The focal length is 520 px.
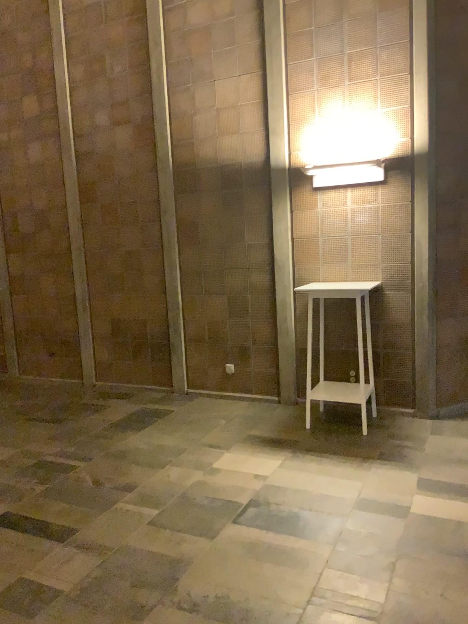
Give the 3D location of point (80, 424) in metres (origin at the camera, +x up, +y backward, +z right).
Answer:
(-1.06, -4.61, -1.36)

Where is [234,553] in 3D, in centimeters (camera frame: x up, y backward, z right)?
(-126, -262, 1)

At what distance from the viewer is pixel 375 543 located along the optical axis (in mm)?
2643

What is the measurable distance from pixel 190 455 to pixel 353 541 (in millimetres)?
1512

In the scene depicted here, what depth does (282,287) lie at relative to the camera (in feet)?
15.8

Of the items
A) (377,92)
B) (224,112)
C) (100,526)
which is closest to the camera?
(100,526)

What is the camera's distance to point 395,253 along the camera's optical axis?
4.40 m

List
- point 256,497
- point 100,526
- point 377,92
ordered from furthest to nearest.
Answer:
1. point 377,92
2. point 256,497
3. point 100,526

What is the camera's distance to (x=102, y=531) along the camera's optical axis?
9.40 ft

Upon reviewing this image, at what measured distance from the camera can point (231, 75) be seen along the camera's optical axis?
4809mm

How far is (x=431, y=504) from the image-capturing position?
3.00 meters

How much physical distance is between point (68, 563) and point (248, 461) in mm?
1472

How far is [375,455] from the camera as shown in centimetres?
370

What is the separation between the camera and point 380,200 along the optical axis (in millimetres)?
4395

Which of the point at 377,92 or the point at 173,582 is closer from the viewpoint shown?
the point at 173,582

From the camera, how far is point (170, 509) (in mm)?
3072

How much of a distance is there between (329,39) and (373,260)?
6.30 ft

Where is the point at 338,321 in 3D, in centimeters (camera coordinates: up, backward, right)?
(-15, -457, 94)

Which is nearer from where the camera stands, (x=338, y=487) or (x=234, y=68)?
(x=338, y=487)

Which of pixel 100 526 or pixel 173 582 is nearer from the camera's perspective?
pixel 173 582

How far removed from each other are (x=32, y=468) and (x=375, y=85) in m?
4.02

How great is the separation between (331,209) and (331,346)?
1.21 meters

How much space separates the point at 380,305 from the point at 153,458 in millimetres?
2289
